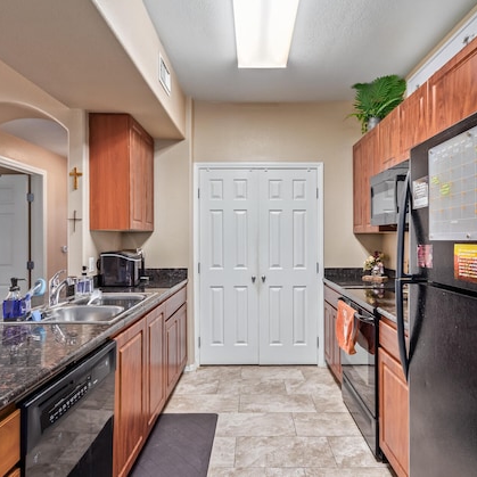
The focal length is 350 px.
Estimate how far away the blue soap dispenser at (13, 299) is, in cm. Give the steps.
Endpoints: (13, 277), (11, 321)
Actual size: about 21.4 cm
Apparent size = sqrt((13 - 11)^2 + (321 - 277)^2) = 44 px
Distance from the camera = focal length * actual size / apparent size = 350 * 21.4 / 44 = 170.2 cm
